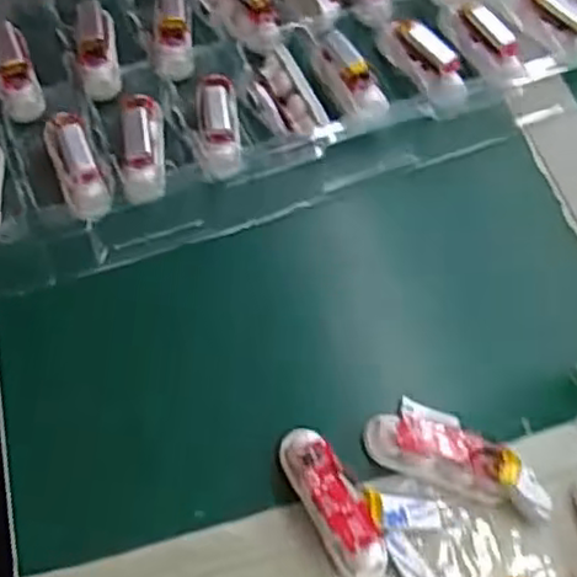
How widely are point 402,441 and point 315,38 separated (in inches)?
8.59

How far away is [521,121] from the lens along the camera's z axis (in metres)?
0.45

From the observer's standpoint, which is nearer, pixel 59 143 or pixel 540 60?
pixel 59 143

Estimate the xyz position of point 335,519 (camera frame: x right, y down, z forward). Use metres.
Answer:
(0.017, 0.090, 0.337)

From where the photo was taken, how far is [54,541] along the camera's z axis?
34.0 centimetres

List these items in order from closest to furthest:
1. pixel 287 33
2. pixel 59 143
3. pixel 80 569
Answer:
pixel 80 569 → pixel 59 143 → pixel 287 33

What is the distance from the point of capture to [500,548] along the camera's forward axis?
0.36m

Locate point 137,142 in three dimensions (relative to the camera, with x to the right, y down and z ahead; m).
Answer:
(-0.075, -0.073, 0.390)

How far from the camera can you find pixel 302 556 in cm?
34.7

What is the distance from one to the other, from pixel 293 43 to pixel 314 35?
0.52 inches

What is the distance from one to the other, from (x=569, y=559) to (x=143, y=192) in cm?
24.5

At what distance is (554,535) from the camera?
1.197 feet

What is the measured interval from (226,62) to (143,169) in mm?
85

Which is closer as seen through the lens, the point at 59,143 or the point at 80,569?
the point at 80,569

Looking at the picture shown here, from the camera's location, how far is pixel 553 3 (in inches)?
18.57

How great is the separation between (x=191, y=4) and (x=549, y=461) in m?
0.31

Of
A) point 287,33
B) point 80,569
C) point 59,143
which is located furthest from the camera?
point 287,33

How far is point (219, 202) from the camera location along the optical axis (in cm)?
39.8

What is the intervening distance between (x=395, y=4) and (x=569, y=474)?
0.877 ft

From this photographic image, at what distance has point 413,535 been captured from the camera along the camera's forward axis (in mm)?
352

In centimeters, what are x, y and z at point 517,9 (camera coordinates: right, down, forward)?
(14.0, -17.1, 48.5)

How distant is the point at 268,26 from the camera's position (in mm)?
449

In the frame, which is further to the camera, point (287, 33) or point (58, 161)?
point (287, 33)
